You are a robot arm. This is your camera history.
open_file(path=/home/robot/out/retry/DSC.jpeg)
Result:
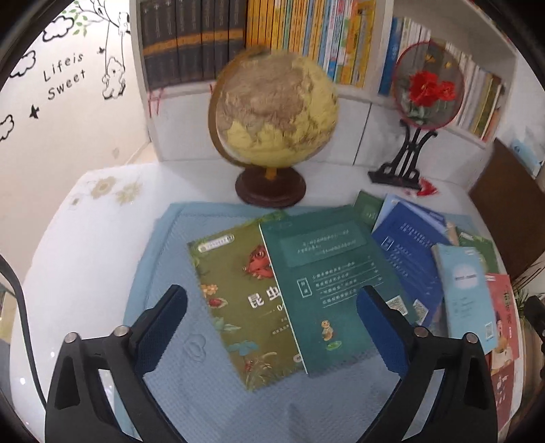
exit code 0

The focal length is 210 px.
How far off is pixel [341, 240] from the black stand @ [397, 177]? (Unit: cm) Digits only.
28.5
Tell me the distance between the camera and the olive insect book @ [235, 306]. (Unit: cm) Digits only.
24.7
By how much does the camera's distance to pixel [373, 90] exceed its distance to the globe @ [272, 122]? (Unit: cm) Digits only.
11.5
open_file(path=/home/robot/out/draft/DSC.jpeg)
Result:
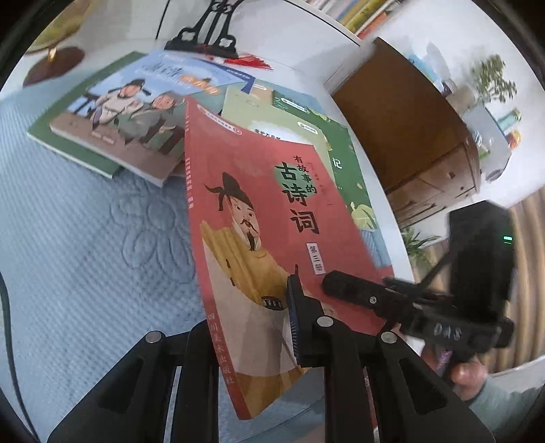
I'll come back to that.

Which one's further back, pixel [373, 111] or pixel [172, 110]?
pixel [373, 111]
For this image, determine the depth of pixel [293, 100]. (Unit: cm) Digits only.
32.3
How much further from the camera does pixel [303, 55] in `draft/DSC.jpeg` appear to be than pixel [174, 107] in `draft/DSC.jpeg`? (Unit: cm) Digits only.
23.3
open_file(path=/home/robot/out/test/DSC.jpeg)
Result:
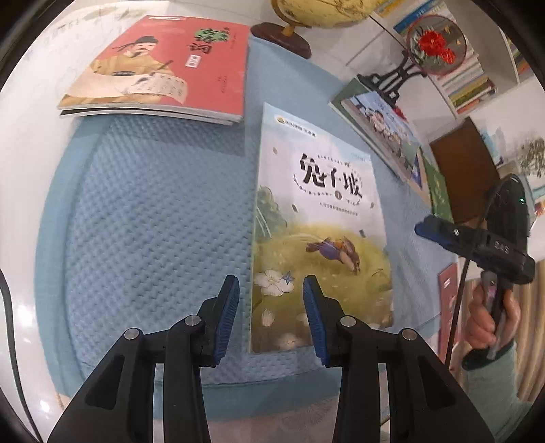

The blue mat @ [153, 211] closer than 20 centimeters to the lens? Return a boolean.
True
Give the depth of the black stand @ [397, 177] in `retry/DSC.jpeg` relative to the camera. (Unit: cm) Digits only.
43.6
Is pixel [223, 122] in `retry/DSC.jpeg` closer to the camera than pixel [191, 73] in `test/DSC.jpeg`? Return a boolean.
False
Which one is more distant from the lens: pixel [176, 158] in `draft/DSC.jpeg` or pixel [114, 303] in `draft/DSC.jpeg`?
pixel [176, 158] in `draft/DSC.jpeg`
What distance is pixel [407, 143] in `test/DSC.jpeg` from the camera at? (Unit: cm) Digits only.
35.0
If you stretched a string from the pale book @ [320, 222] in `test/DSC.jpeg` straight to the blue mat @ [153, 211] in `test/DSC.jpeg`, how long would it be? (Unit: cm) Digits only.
13.9
